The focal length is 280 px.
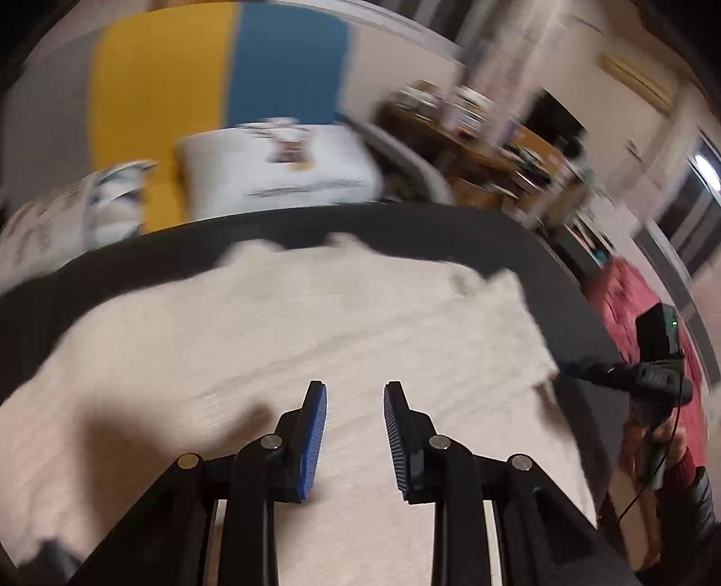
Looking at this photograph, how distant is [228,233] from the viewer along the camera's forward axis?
0.267 metres

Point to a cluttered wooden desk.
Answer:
(485, 148)

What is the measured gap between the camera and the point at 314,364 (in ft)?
0.646

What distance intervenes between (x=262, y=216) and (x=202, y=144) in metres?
0.449

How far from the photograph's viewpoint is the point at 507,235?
49.4cm

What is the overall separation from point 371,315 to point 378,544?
181 mm

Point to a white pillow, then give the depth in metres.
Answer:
(280,167), 0.553 metres

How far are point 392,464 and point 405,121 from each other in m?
1.248

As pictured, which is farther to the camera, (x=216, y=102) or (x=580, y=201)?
(x=580, y=201)

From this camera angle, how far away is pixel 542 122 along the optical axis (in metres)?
1.436

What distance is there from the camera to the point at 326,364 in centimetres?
20.0

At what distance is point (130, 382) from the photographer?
142 millimetres

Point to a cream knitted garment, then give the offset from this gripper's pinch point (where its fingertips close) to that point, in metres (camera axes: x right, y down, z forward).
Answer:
(280, 325), offset (-0.057, -0.027, 0.079)

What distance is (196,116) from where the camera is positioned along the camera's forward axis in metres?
0.508

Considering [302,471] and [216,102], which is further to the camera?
[216,102]

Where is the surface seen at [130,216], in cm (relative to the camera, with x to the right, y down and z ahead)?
(-44.7, -19.7, 39.4)

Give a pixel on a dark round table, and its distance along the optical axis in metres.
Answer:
[406,226], 0.372 metres

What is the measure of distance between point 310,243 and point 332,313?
0.102 metres

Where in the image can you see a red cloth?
[631, 298]

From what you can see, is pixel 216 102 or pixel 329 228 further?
pixel 216 102

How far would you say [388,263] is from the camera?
285mm

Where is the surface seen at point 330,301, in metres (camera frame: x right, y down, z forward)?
(-0.020, -0.011, 0.237)
